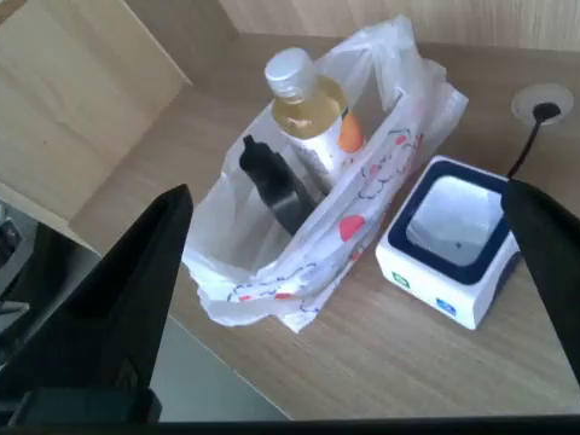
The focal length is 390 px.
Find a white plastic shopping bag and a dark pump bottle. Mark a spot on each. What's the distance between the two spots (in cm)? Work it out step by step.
White plastic shopping bag: at (326, 230), depth ≈ 34.6 cm
Dark pump bottle: at (278, 187), depth ≈ 35.9 cm
Offset across the image ≈ 5.8 cm
Depth offset = 35.9 − 34.6 = 1.3 cm
Straight-line distance = √(offset across the image² + depth offset²) = √(5.8² + 1.3²) = 5.9 cm
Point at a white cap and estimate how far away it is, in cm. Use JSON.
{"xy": [290, 73], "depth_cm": 31.7}
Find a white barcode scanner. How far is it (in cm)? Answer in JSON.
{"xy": [452, 242], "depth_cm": 30.8}
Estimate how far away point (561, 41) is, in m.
0.426
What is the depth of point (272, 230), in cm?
45.7
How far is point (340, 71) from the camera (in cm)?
47.2
